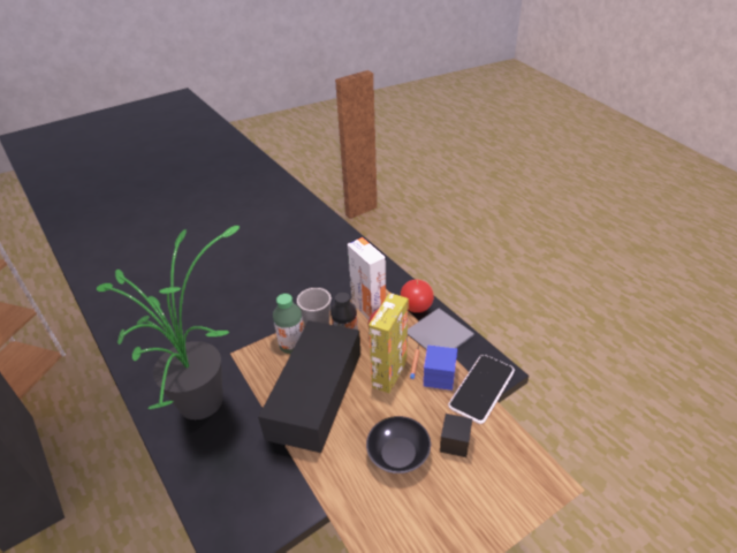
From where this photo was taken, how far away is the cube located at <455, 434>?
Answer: ~38.8 in
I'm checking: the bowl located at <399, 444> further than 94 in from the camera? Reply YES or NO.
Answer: NO
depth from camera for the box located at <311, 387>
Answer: ~41.2 in
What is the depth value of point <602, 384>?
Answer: ~89.3 in
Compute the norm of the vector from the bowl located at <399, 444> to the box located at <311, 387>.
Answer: ~7.5 in
